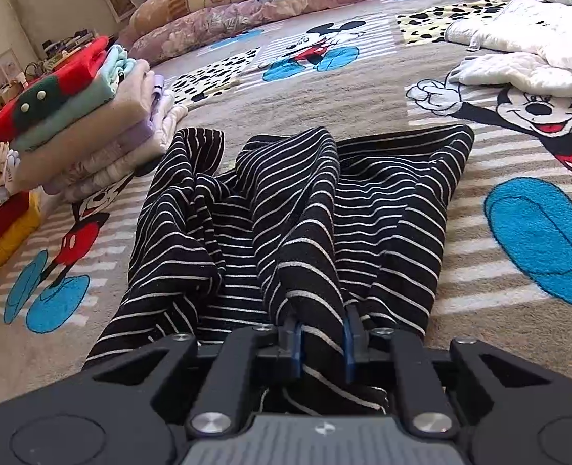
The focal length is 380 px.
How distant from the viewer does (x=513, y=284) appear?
0.200 meters

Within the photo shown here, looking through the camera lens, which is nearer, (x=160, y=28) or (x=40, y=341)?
(x=40, y=341)

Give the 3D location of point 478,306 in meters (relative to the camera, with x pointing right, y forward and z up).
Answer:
(0.114, 0.201, -0.045)

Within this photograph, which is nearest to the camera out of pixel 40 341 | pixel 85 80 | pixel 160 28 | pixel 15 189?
pixel 40 341

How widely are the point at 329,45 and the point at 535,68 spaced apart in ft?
1.412

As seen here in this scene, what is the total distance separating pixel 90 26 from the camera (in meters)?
1.686

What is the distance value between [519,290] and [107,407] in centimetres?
22.2

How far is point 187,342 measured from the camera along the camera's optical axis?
0.290 feet

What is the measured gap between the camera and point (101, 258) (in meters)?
0.393

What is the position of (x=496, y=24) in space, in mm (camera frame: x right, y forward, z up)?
(313, 443, 318)

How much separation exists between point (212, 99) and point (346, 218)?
489 mm

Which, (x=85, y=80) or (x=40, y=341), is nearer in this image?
(x=40, y=341)

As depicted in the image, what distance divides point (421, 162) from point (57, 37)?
93.16 inches

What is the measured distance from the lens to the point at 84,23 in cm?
167.4

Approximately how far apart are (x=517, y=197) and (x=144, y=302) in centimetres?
28.1

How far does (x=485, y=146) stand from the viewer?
303mm

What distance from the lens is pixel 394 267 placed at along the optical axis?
22.3 centimetres

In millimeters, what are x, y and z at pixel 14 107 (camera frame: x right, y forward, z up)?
(-404, 424, 177)

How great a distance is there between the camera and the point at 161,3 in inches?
48.60

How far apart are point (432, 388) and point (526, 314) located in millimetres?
163

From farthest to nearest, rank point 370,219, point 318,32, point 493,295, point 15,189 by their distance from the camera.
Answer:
point 318,32, point 15,189, point 370,219, point 493,295

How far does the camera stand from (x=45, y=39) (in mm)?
1755

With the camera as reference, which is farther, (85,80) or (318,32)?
(318,32)
